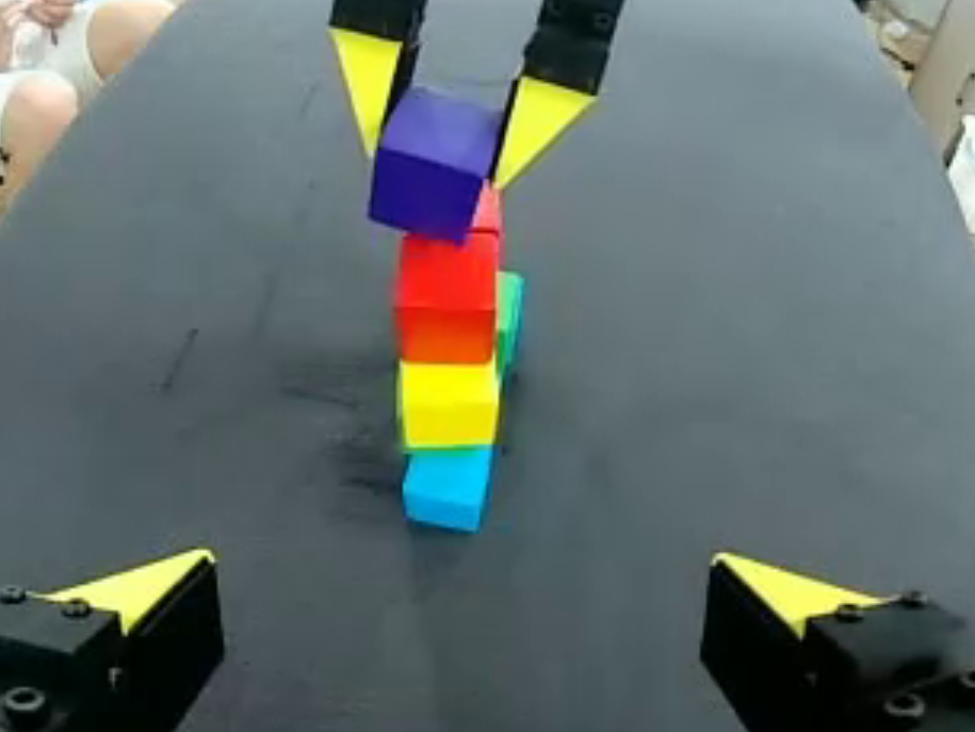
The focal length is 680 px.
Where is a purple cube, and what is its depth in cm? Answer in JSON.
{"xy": [439, 142], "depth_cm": 18.1}
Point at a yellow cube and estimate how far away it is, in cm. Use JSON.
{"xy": [445, 397], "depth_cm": 21.4}
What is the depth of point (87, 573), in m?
0.25
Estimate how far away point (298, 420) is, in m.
0.30
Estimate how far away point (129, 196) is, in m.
0.39
